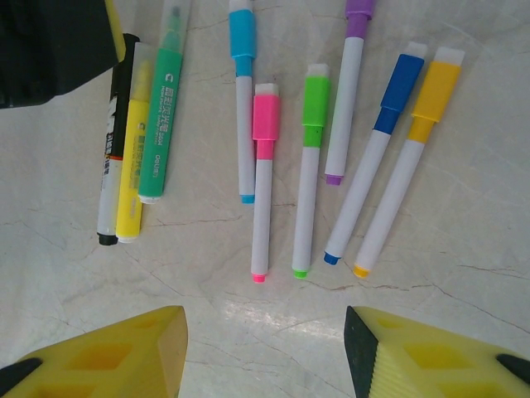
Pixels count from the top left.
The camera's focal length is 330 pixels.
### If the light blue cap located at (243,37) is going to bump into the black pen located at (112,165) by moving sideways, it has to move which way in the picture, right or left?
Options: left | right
left

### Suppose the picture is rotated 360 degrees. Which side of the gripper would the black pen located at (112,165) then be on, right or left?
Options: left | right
left

